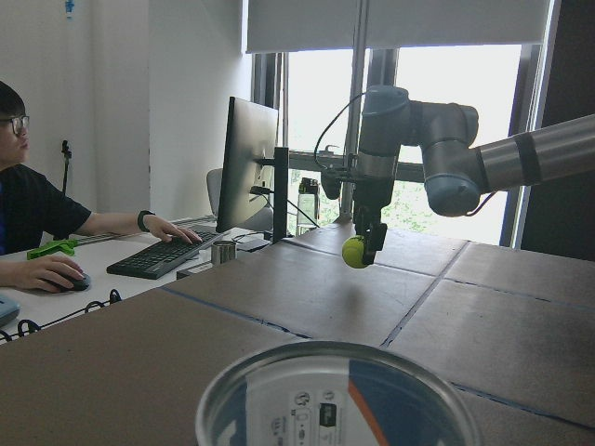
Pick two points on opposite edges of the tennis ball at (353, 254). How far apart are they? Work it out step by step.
Physical span ≈ 6.2 cm
Edges: (351, 237), (356, 268)
Apparent span = √((356 − 351)² + (268 − 237)²) = 31 px
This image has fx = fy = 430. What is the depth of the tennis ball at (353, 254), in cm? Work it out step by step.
Distance = focal length × physical span / apparent span = 430 × 6.2 / 31 = 86.0 cm
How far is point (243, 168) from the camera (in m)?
1.10
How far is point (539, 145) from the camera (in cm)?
63.1
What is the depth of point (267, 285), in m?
0.80
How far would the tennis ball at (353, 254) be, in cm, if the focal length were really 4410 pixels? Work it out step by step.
Distance = focal length × physical span / apparent span = 4410 × 6.2 / 31 = 882.0 cm
